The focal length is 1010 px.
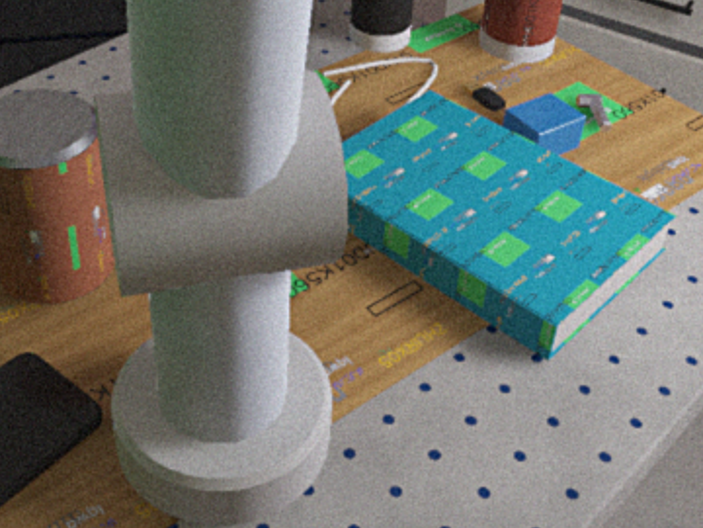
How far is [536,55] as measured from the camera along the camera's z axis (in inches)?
32.44

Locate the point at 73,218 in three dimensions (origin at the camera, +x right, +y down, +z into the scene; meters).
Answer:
(-0.155, -0.025, 0.557)

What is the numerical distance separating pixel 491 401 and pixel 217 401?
0.168m

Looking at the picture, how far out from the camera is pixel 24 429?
0.523m

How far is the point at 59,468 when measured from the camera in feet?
1.700

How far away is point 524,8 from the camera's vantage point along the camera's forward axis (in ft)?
2.597

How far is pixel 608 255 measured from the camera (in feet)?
2.027

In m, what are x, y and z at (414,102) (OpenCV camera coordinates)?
(0.046, -0.116, 0.724)

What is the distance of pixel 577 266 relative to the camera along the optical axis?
1.997 feet

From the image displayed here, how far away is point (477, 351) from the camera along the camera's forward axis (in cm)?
59.6

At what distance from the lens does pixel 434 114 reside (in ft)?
2.346

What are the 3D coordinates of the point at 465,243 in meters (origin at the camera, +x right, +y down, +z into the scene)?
(0.068, -0.013, 0.618)

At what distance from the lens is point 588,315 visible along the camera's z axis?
617mm
